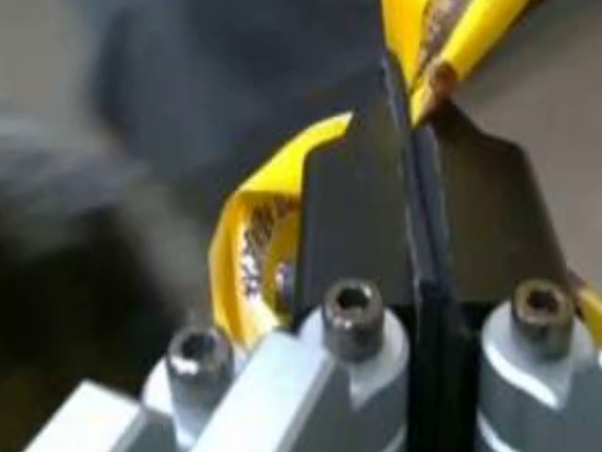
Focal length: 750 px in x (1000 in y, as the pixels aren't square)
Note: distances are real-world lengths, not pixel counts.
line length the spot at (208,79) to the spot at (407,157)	62.9 cm
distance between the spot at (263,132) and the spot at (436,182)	67.2 cm
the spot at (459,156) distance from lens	12.3 cm
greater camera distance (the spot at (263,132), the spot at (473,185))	the spot at (263,132)
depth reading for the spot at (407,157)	12.6 cm
